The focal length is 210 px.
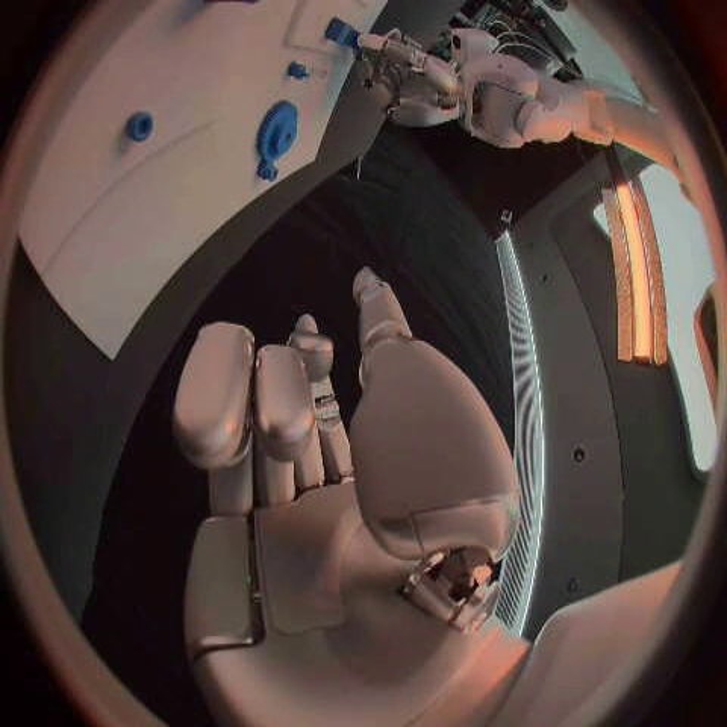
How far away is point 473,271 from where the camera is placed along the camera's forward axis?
1451 millimetres

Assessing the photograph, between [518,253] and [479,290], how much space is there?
1267 millimetres

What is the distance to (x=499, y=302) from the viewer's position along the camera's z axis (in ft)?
5.28

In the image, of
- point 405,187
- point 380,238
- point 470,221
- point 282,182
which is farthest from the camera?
point 470,221

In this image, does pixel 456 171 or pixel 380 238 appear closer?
pixel 380 238

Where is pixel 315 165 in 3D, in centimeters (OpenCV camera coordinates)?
(-8.7, -32.9, 33.9)

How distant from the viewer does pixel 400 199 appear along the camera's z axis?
1.18 m

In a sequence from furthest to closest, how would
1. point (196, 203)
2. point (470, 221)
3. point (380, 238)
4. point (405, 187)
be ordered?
point (470, 221)
point (405, 187)
point (380, 238)
point (196, 203)

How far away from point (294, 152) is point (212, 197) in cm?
15.6

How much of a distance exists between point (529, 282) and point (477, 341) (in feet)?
4.12

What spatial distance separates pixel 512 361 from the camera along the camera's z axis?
4.679 ft

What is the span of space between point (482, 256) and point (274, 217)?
2048 mm

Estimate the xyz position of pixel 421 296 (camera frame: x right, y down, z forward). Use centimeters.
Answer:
(33.2, -28.4, 100.4)

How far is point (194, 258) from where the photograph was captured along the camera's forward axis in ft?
0.59

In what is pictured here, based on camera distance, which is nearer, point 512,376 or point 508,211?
point 512,376

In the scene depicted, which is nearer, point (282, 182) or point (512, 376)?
point (282, 182)

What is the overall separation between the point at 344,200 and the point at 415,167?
3.868 feet

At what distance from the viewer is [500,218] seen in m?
2.20

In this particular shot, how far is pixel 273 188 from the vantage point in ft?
0.85

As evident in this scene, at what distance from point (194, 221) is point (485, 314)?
1680 mm

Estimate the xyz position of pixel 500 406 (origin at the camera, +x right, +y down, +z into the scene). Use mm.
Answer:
(972, 231, 1176)

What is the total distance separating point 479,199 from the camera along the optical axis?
211.2 cm

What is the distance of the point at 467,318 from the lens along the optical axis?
1.19 metres
